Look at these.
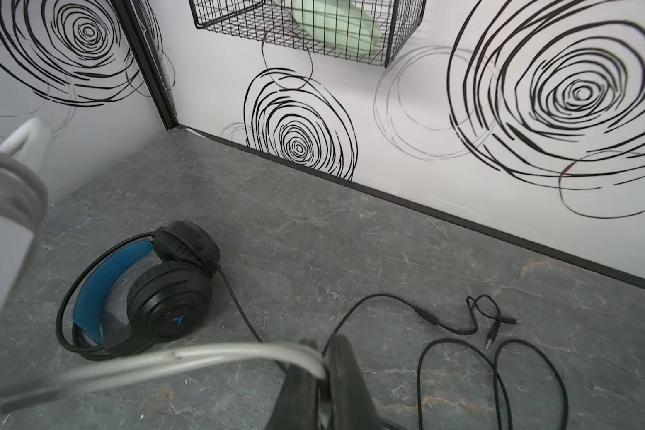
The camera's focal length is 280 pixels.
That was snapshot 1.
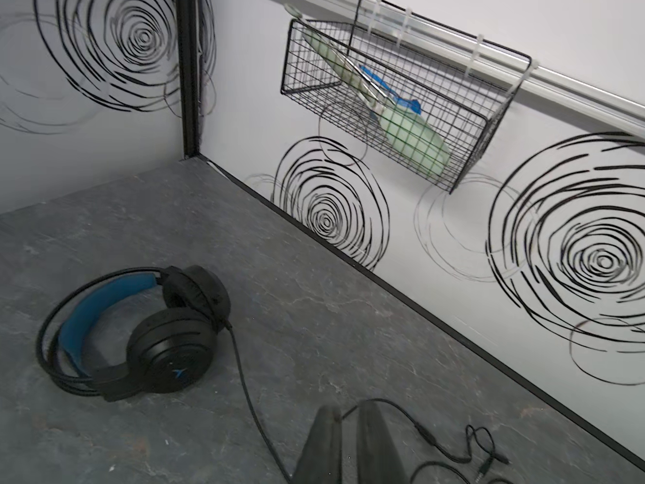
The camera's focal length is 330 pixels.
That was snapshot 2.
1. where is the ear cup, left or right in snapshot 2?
left
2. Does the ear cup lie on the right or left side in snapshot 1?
left
